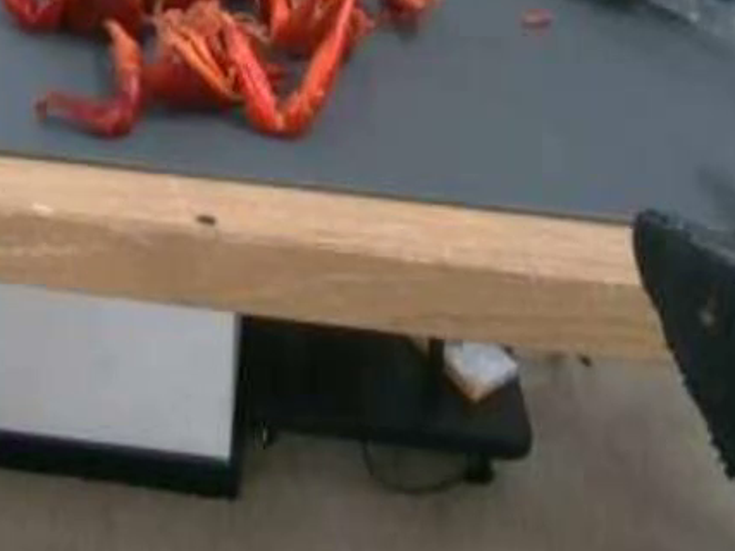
Prompt: How much deeper does the surface at 680,422 sit in the image than the surface at 281,111? Say it as you would aloud.
Response: One thousand one hundred ninety-two millimetres.

Prompt: Depth to the surface at 412,57, please. Say it as you would aloud.
Response: Three hundred forty-seven millimetres.

Prompt: I'm trying to figure out how much farther back the surface at 358,405 is than the surface at 549,288. Any idea? Say it as you would aloud.
Response: One thousand eleven millimetres.

Prompt: Estimate how far from the lens the surface at 498,186 is. Say it as you would aloud.
Response: Two hundred eighty-three millimetres.

